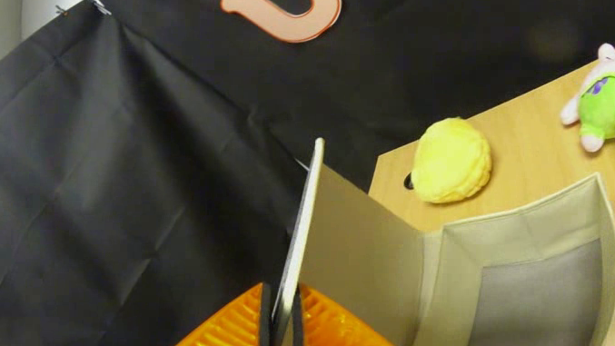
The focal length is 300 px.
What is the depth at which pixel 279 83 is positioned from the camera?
0.901 metres

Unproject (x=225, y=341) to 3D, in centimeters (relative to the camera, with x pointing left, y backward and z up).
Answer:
(2.8, -9.0, -7.1)

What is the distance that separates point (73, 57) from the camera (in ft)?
2.604

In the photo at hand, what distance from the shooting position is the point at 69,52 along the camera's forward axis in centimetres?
78.6

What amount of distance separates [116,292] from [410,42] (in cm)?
114.0

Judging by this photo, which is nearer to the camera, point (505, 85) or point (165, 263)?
point (505, 85)

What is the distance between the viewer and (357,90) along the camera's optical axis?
804 millimetres

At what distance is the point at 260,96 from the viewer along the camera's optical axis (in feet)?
3.239

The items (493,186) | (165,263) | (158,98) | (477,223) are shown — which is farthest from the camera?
(158,98)

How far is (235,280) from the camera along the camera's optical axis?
895 mm

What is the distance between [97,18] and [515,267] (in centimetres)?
156.8

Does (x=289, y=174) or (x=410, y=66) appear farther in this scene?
(x=289, y=174)

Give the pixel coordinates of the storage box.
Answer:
[530, 295]

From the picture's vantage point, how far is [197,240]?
0.872 metres

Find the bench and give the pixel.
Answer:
(545, 158)

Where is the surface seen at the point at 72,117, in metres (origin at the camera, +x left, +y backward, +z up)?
(0.803, -0.773, 0.213)

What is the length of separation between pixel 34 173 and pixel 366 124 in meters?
1.106

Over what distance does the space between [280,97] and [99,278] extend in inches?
35.25

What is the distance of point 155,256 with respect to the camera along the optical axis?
2.627ft
